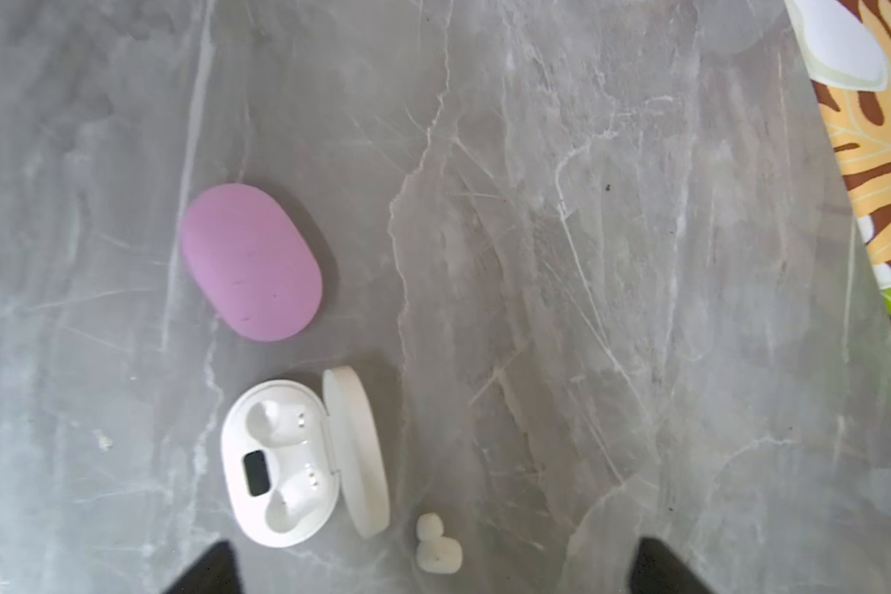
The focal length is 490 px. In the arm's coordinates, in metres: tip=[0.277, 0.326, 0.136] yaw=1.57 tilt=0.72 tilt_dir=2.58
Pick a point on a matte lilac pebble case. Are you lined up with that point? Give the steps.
Matte lilac pebble case: at (251, 261)
Going straight down, the gripper lands at: (307, 461)
Gap right in the image ≈ -0.025 m
Gap up in the image ≈ 0.072 m
Image right, in the arm's axes = (cos(yaw), sin(yaw)) = (cos(1.57), sin(1.57)) = (0.001, 1.000)
Image up, in the arm's axes = (-sin(yaw), cos(yaw)) = (-1.000, 0.001)
Move = gap right * image right + gap up * image up = -0.025 * (0.001, 1.000) + 0.072 * (-1.000, 0.001) = (-0.072, -0.025) m
New position = tip + move = (0.277, 0.326) + (-0.072, -0.025) = (0.205, 0.301) m
Length of the move = sqrt((-0.072)^2 + (-0.025)^2) = 0.076 m
Lined up (within 0.02 m)? 0.076 >= 0.02, so no
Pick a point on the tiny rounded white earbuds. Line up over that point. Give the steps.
Tiny rounded white earbuds: at (442, 555)
Going straight down, the gripper lands at: (307, 461)
Gap right in the image ≈ 0.062 m
Gap up in the image ≈ -0.044 m
Image right, in the arm's axes = (cos(yaw), sin(yaw)) = (cos(1.57), sin(1.57)) = (0.001, 1.000)
Image up, in the arm's axes = (-sin(yaw), cos(yaw)) = (-1.000, 0.001)
Move = gap right * image right + gap up * image up = 0.062 * (0.001, 1.000) + (-0.044) * (-1.000, 0.001) = (0.044, 0.062) m
New position = tip + move = (0.277, 0.326) + (0.044, 0.062) = (0.321, 0.388) m
Length of the move = sqrt(0.044^2 + 0.062^2) = 0.076 m
Lined up before the move (within 0.02 m)? 0.076 >= 0.02, so no
